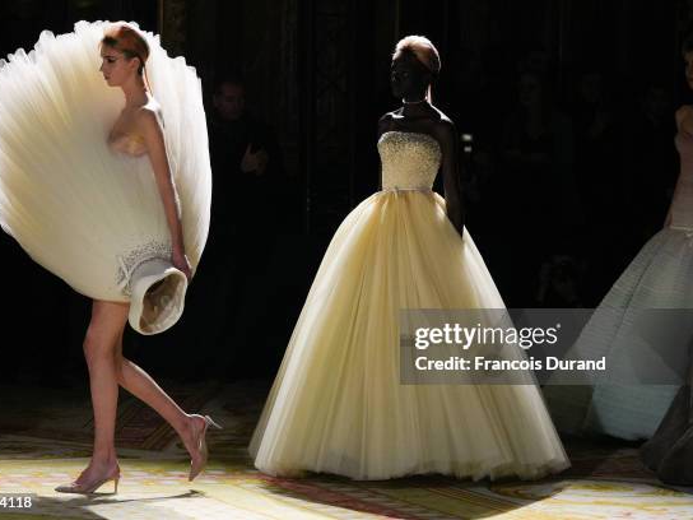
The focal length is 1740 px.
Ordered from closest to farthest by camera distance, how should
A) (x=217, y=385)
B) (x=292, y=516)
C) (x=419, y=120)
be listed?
(x=292, y=516), (x=419, y=120), (x=217, y=385)

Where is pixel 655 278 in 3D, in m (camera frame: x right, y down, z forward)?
(1.48, 0.09, 8.33)

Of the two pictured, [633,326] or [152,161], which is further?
[633,326]

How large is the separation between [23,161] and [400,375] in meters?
1.70

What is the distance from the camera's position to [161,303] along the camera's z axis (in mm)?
6271

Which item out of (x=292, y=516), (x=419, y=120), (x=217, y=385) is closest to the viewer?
(x=292, y=516)

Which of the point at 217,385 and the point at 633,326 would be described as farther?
the point at 217,385

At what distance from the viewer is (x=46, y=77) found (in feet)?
20.7

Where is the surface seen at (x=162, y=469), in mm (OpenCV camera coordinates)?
(-762, 868, 7184)

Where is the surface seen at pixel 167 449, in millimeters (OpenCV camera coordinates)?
(-805, 851, 7801)

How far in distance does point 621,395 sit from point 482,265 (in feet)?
4.65

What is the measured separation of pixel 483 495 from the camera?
6.67m

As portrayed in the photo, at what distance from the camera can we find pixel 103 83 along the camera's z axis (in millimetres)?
6429

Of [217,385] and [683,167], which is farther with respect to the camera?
[217,385]

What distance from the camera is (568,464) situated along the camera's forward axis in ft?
23.6

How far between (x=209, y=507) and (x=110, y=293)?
853 millimetres

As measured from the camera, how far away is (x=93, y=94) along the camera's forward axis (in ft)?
21.0

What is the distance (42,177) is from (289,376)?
1385 mm

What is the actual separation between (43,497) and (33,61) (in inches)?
62.8

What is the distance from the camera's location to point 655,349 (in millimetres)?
8217

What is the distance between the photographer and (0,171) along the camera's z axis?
6.23m

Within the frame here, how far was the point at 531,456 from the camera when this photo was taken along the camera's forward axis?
6.91m

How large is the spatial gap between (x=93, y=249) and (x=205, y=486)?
3.75 feet
